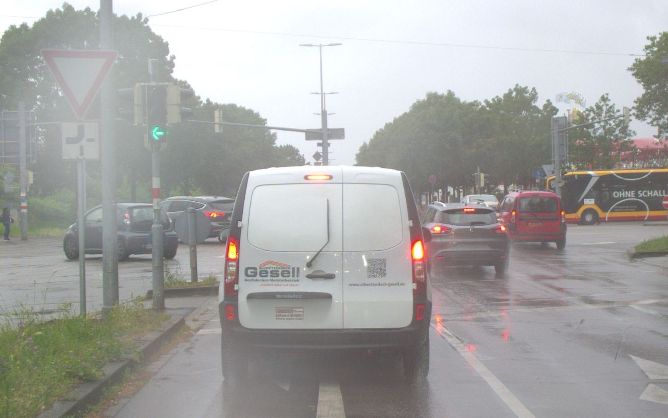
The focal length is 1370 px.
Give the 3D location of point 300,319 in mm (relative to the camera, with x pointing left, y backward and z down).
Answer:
(260, -10606, 852)

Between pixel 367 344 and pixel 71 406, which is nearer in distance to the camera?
pixel 71 406

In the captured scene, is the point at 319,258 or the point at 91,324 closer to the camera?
the point at 319,258

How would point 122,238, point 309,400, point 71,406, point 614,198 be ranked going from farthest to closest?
point 614,198 > point 122,238 > point 309,400 > point 71,406

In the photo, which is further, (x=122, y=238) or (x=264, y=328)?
(x=122, y=238)

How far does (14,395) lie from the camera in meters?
8.95

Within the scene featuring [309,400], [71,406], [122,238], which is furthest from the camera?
[122,238]

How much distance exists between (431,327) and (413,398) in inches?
22.5

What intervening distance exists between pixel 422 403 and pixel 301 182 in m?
1.94

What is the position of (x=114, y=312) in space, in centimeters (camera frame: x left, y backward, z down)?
(230, -1432, 107)

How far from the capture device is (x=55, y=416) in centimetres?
846

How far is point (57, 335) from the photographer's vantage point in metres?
12.2

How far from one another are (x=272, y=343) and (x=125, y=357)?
1.58 m

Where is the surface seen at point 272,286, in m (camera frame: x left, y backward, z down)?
(0.48, -10.63, 0.60)

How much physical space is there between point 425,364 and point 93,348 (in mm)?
3245

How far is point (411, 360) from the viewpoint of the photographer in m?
11.1

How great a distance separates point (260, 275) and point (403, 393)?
1.45m

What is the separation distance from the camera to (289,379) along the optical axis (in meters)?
10.8

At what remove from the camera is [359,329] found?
10608 millimetres

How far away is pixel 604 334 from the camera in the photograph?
609 inches

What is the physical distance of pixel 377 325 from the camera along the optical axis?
10618 millimetres

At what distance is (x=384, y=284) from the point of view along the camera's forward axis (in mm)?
10629

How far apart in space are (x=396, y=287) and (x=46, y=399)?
9.63 feet
